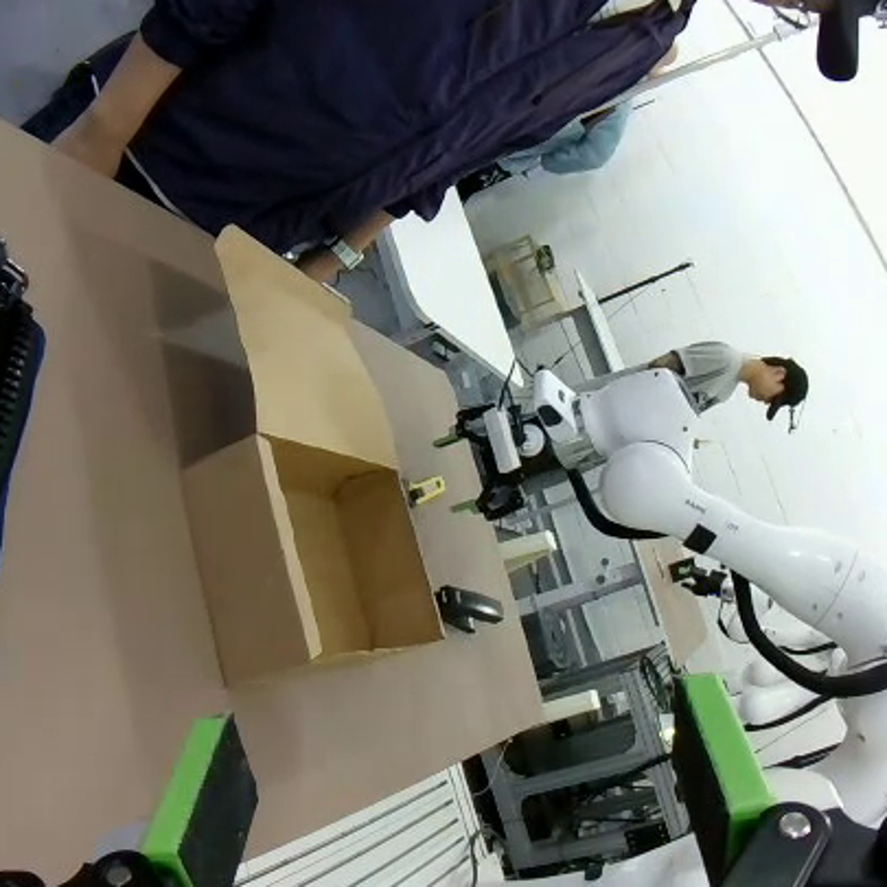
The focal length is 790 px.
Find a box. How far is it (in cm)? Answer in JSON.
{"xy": [266, 504], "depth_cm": 59.4}
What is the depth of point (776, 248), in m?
3.890
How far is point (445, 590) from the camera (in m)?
0.970
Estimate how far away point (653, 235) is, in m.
4.179
